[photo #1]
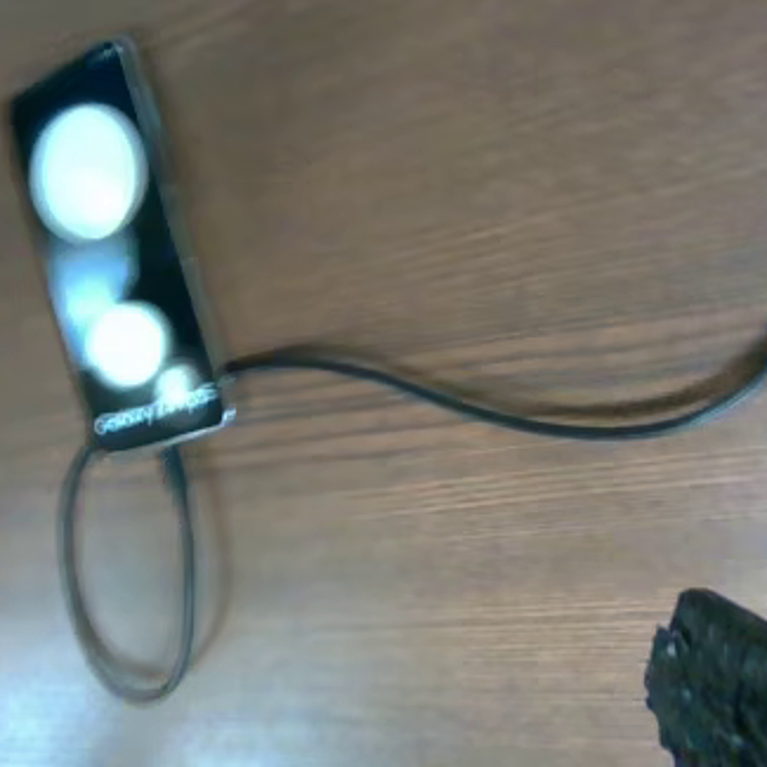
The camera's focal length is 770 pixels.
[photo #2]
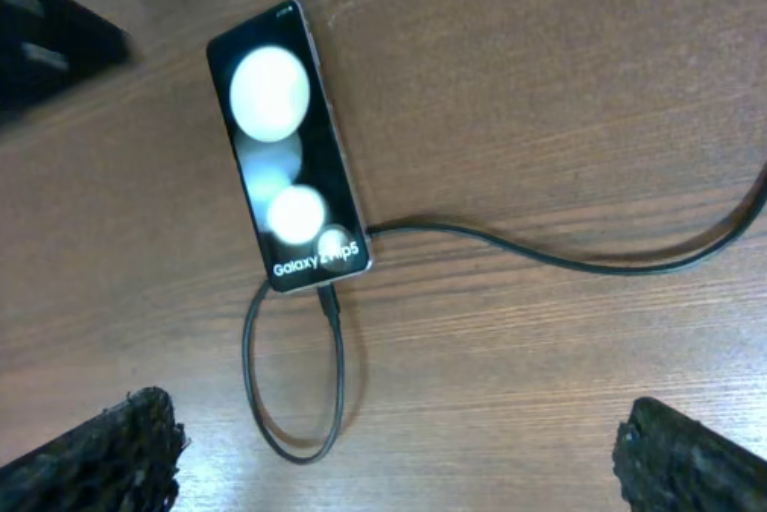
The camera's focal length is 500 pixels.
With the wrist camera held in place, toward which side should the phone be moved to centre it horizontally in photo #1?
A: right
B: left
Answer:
A
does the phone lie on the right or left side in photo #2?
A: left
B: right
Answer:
A
